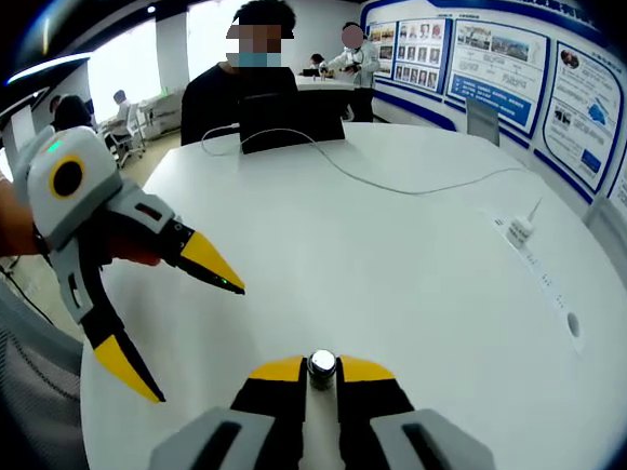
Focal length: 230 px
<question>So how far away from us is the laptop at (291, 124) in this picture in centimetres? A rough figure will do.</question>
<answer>43cm or so.</answer>
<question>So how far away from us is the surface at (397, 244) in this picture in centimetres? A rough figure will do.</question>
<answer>24cm or so.</answer>
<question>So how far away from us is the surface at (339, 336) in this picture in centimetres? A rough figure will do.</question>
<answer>16cm or so.</answer>
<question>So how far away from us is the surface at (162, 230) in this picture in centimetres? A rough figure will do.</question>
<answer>13cm or so.</answer>
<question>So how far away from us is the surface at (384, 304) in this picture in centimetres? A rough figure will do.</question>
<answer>19cm or so.</answer>
